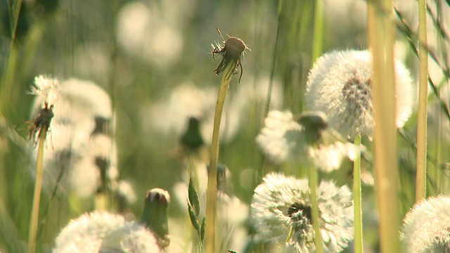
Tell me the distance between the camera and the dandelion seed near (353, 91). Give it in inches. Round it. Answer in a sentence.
I'd estimate 16 in.
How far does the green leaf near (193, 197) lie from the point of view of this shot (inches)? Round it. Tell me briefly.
15 in, roughly.
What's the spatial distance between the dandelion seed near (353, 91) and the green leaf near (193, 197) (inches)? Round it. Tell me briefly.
Roughly 4 in in a straight line.
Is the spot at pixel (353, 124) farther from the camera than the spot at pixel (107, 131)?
no
